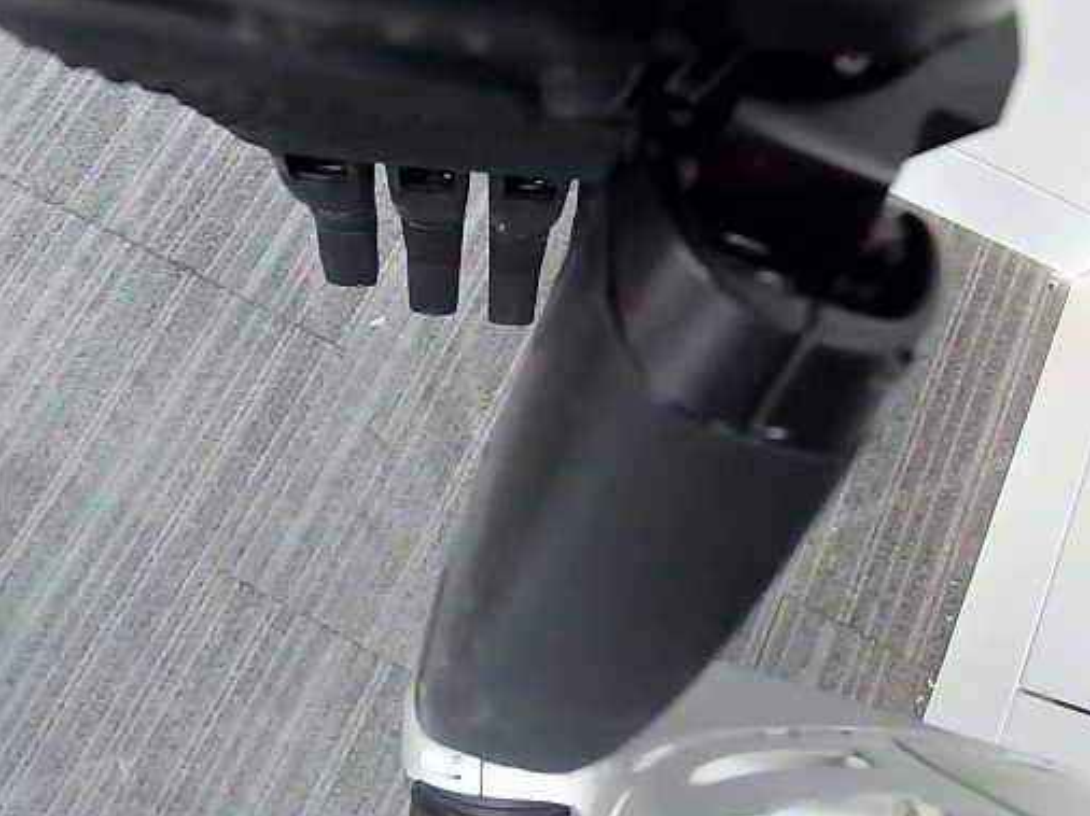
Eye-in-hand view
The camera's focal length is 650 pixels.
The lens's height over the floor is 67.9 centimetres.
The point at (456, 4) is 63.3 centimetres above the floor.
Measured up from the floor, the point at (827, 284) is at 62.5 centimetres.
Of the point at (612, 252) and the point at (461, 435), the point at (461, 435) is lower.
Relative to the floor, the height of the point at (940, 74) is 62.6 centimetres.
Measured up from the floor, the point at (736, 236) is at 62.4 centimetres.
